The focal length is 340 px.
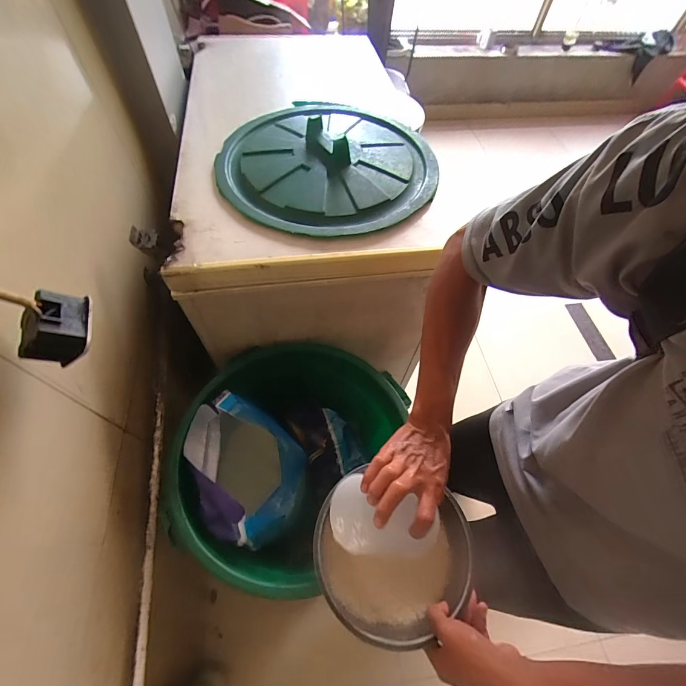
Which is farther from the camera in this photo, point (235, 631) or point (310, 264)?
point (235, 631)

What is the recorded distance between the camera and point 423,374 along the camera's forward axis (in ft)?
1.56

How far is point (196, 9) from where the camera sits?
4.479 feet

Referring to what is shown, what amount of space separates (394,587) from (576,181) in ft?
1.93

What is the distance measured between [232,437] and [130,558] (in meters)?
0.30

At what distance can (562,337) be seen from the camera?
66.4cm

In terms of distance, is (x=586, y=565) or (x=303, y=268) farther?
(x=303, y=268)

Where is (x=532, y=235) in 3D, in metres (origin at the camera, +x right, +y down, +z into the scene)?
(0.182, -0.103, 0.324)

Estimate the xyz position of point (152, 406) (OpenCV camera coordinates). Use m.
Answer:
(-0.400, 0.134, 0.710)

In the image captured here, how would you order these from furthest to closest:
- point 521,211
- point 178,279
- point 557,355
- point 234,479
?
point 234,479 > point 557,355 > point 178,279 > point 521,211

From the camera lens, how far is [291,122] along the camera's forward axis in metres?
0.82

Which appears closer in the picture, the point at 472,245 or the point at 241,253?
the point at 472,245

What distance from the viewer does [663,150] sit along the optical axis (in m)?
0.22

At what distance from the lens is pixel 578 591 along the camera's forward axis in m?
0.43

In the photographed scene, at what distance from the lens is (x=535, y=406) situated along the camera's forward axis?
499 millimetres

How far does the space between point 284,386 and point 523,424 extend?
64.2 centimetres

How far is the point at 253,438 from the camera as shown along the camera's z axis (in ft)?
2.86

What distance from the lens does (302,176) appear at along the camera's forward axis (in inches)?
28.56

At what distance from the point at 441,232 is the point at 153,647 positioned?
1.20 meters

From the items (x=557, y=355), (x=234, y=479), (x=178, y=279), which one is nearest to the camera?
(x=178, y=279)

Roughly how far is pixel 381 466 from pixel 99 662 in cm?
55.8

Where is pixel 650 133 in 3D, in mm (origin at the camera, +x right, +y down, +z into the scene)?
(212, -144, 233)

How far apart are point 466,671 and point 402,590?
0.488 feet
